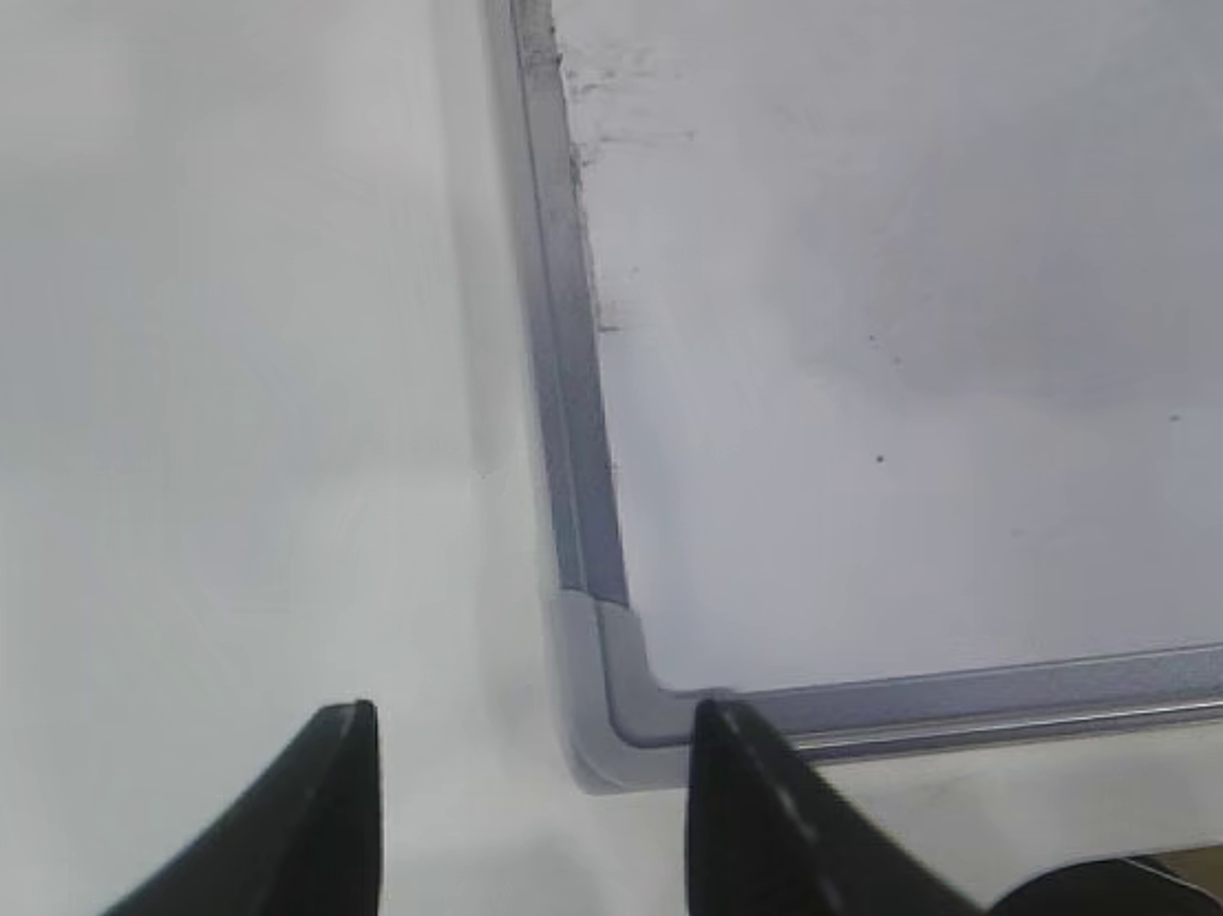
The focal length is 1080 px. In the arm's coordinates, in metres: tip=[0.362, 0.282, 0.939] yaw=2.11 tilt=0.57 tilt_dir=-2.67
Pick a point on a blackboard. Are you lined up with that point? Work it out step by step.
Blackboard: at (594, 687)
Going straight down, the gripper lands at: (503, 761)
Gap right in the picture: about 0.022 m
Gap up in the picture: about 0.017 m
Picture right, in the arm's axes = (cos(yaw), sin(yaw)) = (cos(2.11), sin(2.11)) = (-0.513, 0.858)
Picture up, in the arm's axes = (-sin(yaw), cos(yaw)) = (-0.858, -0.513)
Move = gap right * picture right + gap up * picture up = 0.022 * (-0.513, 0.858) + 0.017 * (-0.858, -0.513) = (-0.026, 0.010) m
Target = tip + move = (0.362, 0.282) + (-0.026, 0.010) = (0.336, 0.292) m
Length of the move = sqrt((-0.026)^2 + 0.010^2) = 0.028 m
Lined up (within 0.02 m)? 0.028 >= 0.02, so no
